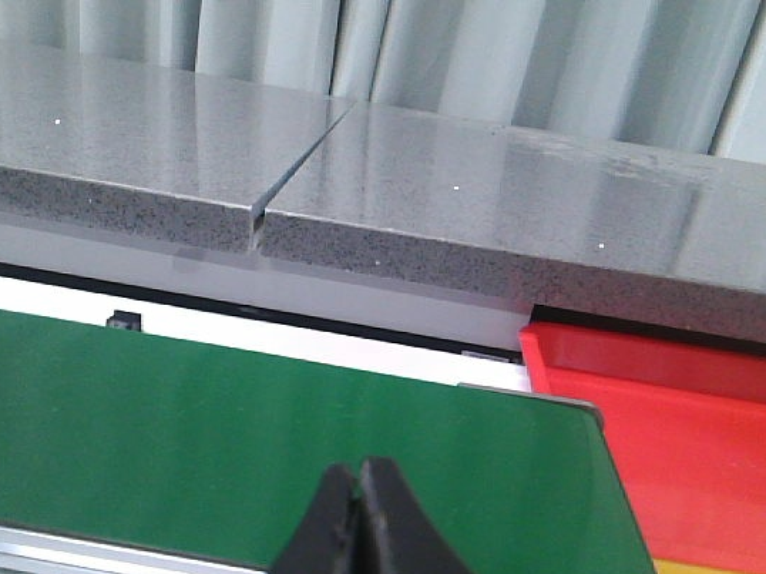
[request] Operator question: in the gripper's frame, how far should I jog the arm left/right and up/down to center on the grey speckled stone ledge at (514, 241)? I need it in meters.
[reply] right 0.120, down 0.053
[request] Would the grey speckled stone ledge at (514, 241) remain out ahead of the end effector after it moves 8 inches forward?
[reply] Yes
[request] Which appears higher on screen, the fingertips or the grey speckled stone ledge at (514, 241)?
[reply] The grey speckled stone ledge at (514, 241)
